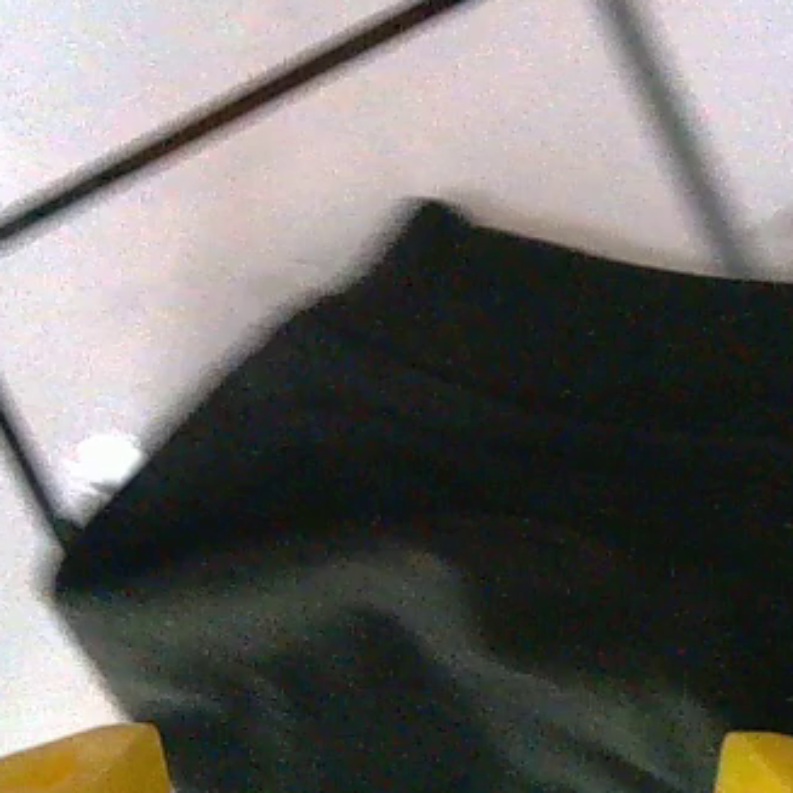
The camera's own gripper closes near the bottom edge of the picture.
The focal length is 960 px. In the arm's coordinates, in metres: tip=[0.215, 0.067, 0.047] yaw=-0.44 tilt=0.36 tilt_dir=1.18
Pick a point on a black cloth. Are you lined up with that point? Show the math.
Black cloth: at (537, 517)
Spot straight below the gripper: (444, 671)
Gap right in the image ~ 0.013 m
Gap up in the image ~ 0.019 m
Image right, in the arm's axes = (cos(yaw), sin(yaw)) = (cos(-0.44), sin(-0.44)) = (0.905, -0.426)
Image up, in the arm's axes = (-sin(yaw), cos(yaw)) = (0.426, 0.905)
Move = gap right * image right + gap up * image up = 0.013 * (0.905, -0.426) + 0.019 * (0.426, 0.905) = (0.020, 0.012) m
Goal = tip + move = (0.215, 0.067) + (0.020, 0.012) = (0.235, 0.079) m
Distance to move = sqrt(0.020**2 + 0.012**2) = 0.023 m
Lined up (within 0.02 m)? 0.023 >= 0.02, so no
